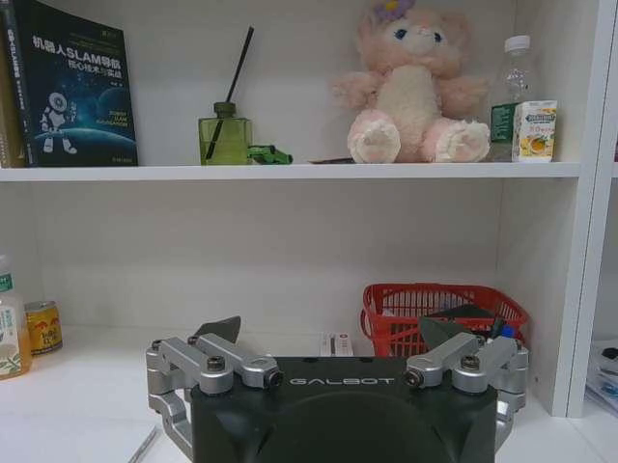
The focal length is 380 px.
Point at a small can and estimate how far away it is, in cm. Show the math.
Pixel: (42, 313)
Opposite edges: (40, 302), (48, 351)
Span in the image = √((48 − 40)² + (351 − 302)²) = 50 px
Actual span ≈ 9.4 cm
Distance from the camera = focal length × actual span / span in the image = 380 × 9.4 / 50 = 71.4 cm
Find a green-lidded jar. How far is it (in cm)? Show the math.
Pixel: (235, 139)
Opposite edges: (199, 134), (251, 134)
Span in the image = 251 − 199 = 52 px
Actual span ≈ 9.7 cm
Distance from the camera = focal length × actual span / span in the image = 380 × 9.7 / 52 = 70.9 cm
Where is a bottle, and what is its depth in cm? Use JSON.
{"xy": [516, 84], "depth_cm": 53.9}
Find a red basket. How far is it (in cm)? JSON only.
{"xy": [382, 299], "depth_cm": 74.5}
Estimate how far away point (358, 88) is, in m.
0.59
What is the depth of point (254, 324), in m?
0.80
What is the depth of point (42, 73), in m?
0.59
